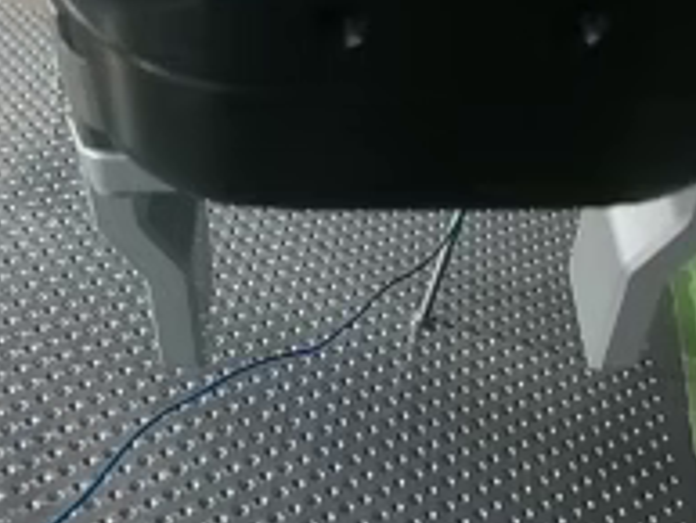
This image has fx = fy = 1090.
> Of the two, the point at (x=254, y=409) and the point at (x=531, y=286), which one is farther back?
The point at (x=531, y=286)
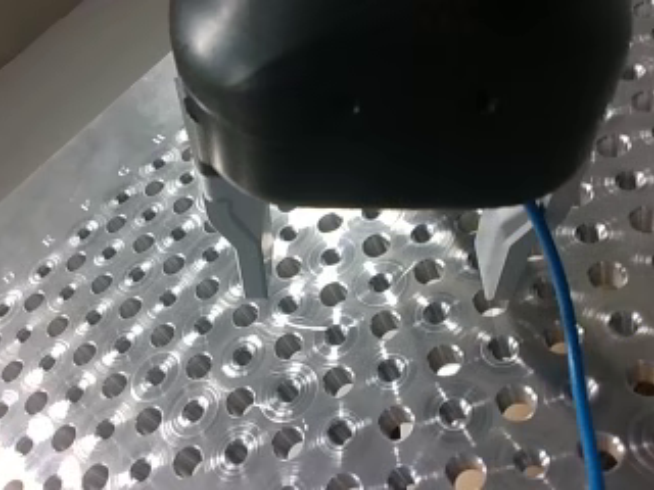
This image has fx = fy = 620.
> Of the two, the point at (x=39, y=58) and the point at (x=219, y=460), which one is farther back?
The point at (x=39, y=58)
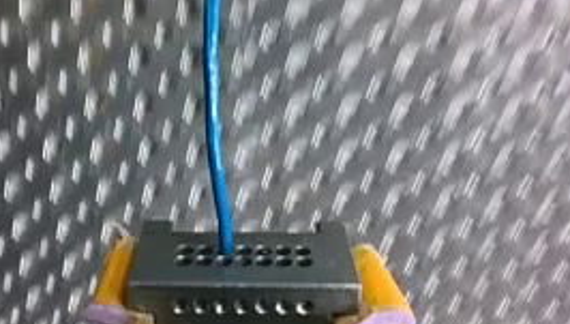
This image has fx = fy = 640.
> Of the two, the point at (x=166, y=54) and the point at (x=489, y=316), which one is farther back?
The point at (x=489, y=316)
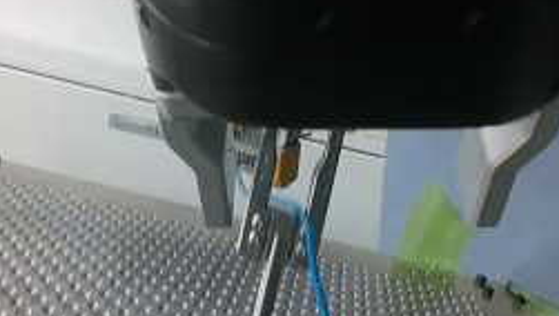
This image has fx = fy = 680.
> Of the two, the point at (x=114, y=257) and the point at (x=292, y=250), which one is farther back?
The point at (x=114, y=257)
